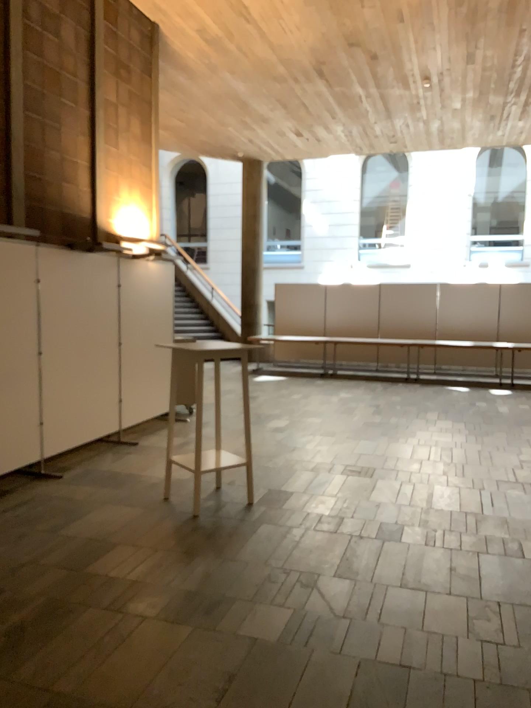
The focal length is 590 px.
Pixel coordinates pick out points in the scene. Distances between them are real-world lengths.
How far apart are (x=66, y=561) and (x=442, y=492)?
275 centimetres

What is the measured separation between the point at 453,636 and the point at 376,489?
6.33 feet

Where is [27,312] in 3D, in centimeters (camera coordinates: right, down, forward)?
(-191, -27, 480)

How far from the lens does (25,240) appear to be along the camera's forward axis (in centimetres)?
480

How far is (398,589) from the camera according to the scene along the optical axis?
3.09m

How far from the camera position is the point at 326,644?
8.51ft

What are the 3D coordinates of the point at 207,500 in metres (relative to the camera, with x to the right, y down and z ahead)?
(-0.42, 1.14, 4.38)

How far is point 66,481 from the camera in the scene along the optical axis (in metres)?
4.72

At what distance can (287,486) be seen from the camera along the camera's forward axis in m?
4.64

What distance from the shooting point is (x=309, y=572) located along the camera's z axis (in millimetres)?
3258

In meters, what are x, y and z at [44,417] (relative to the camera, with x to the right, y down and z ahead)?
(-1.85, 0.60, 4.99)

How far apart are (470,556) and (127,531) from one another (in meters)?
2.11

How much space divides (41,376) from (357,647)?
343 centimetres

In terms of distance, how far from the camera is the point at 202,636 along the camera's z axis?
2648mm

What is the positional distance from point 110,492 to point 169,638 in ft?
6.60

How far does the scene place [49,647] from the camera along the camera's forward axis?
2562mm

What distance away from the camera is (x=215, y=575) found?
3.21 m
